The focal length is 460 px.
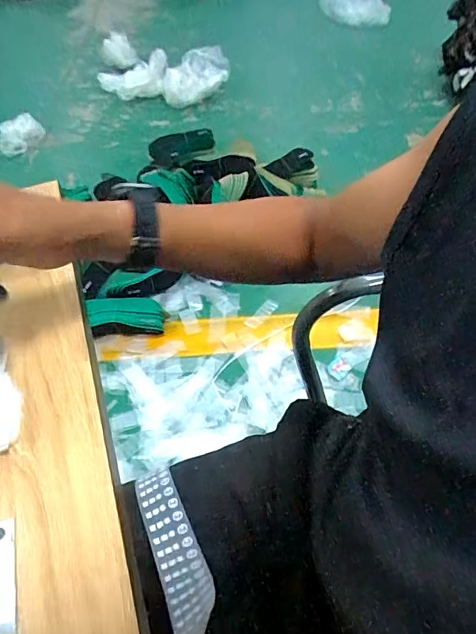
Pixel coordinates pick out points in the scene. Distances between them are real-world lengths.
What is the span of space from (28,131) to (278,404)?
1302 millimetres

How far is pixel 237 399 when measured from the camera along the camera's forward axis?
1.151 m

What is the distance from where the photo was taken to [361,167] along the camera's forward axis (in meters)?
1.894

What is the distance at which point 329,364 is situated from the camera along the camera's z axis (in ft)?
3.919

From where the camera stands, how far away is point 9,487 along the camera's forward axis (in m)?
0.313

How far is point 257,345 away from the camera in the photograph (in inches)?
48.90

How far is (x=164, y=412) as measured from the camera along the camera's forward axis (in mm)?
1137

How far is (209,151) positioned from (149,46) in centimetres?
61.0

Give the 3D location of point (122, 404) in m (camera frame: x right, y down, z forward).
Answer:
(-0.294, 0.222, 1.158)

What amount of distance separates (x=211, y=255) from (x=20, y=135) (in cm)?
151.9

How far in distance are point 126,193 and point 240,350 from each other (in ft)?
2.062

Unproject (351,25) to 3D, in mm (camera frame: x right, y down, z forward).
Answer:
(614, -1577, 2466)

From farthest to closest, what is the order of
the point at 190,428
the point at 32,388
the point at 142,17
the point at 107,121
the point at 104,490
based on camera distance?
the point at 142,17, the point at 107,121, the point at 190,428, the point at 32,388, the point at 104,490

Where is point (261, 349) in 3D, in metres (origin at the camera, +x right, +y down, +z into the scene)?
(0.063, 0.087, 1.236)

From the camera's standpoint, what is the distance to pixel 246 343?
4.099 ft

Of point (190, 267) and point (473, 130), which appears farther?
point (190, 267)

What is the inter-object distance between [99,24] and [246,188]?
105.5 centimetres

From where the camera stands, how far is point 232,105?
1.793m

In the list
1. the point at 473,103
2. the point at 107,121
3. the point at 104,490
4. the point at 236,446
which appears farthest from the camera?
the point at 107,121

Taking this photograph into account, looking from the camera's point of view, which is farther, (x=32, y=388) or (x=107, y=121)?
(x=107, y=121)

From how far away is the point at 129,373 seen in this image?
3.946 feet

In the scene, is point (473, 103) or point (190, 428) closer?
point (473, 103)

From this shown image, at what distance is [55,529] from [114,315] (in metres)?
0.949
